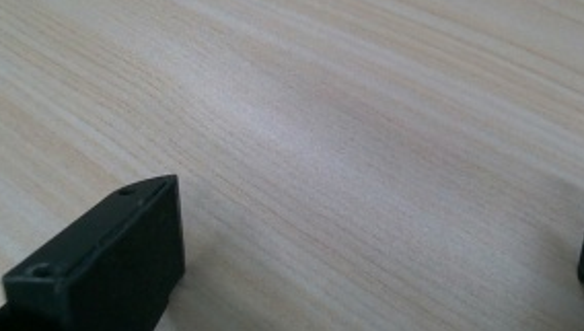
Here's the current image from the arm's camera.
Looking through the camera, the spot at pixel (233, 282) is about 4 in away.
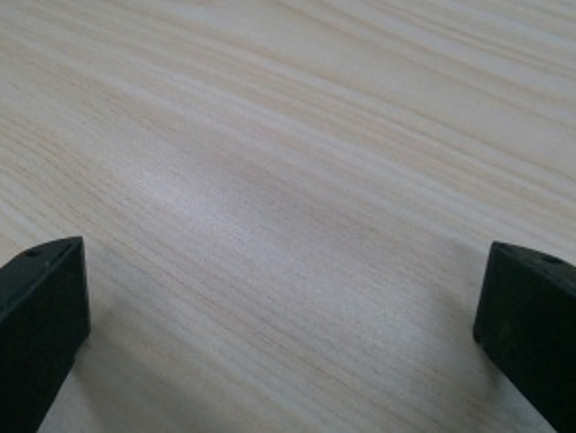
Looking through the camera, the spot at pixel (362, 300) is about 4 in away.
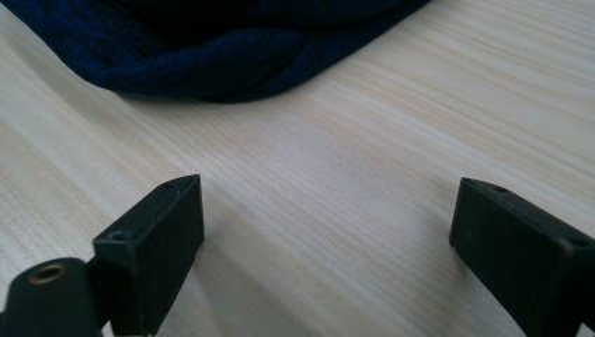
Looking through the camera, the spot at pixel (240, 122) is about 5 in away.
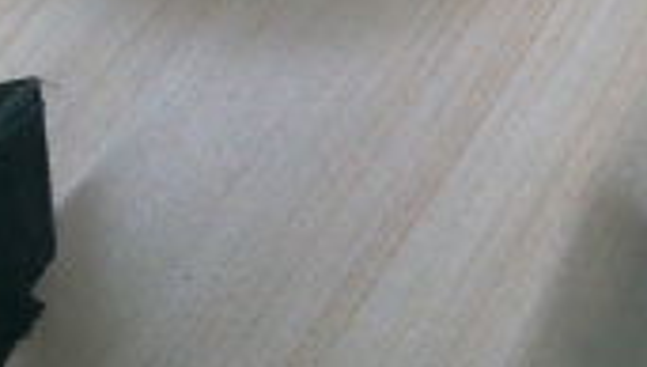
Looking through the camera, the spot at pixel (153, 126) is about 4 in away.
